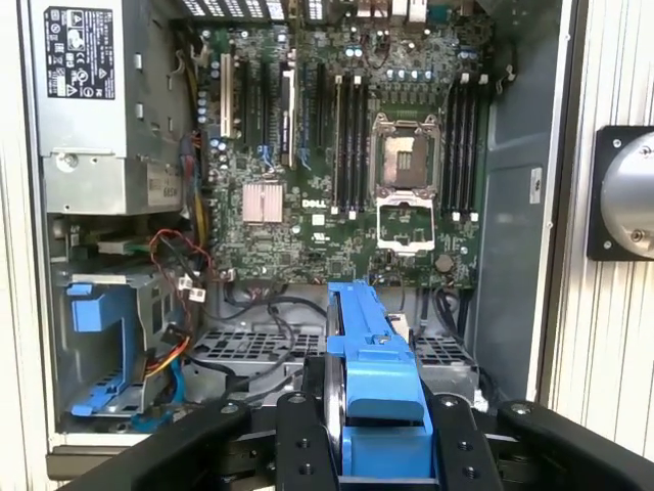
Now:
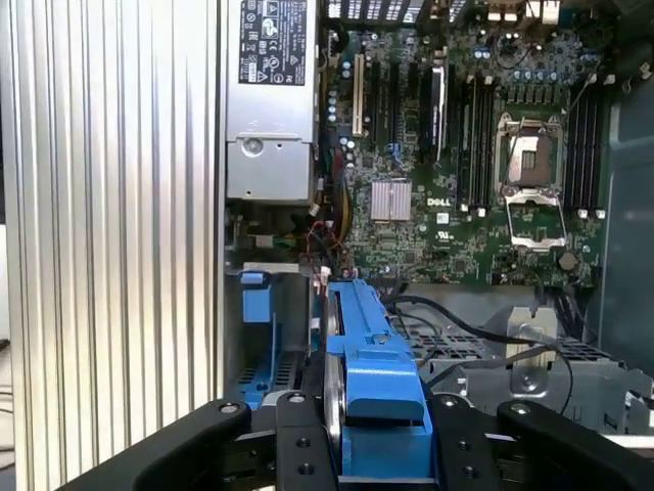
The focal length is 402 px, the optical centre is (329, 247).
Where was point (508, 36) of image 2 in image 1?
[379, 33]
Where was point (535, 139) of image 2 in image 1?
[411, 140]
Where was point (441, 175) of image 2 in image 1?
[316, 176]
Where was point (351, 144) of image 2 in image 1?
[222, 146]
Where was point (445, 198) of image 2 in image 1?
[320, 200]
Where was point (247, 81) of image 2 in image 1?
[57, 95]
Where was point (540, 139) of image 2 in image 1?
[416, 140]
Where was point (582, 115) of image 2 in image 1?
[460, 114]
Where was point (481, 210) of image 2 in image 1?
[352, 212]
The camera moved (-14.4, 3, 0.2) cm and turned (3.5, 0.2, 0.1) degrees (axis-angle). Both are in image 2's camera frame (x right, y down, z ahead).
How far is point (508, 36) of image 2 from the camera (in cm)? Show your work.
Match in image 1: (379, 33)
Lens distortion: small
With the camera's turn undone = (379, 33) rotated by (-3.5, -0.2, -0.1) degrees = (376, 64)
Parallax in x = 376 - 508 = -132 px
Pixels from centre = 376 - 329 = 47 px
Depth = (focal length * move right - pixels from centre * move ahead) / parallax = (402 * (-14.4) - 47 * 0.2) / (-132) = (-5788.8 - 9.4) / (-132) = -5798.2 / (-132) = 43.9 cm
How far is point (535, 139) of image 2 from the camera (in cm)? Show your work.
Match in image 1: (411, 140)
Lens distortion: small
With the camera's turn undone = (411, 140) rotated by (-3.5, -0.2, -0.1) degrees = (408, 166)
Parallax in x = 408 - 535 = -127 px
Pixels from centre = 408 - 329 = 79 px
Depth = (focal length * move right - pixels from centre * move ahead) / parallax = (402 * (-14.4) - 79 * 0.2) / (-127) = (-5788.8 - 15.8) / (-127) = -5804.6 / (-127) = 45.7 cm
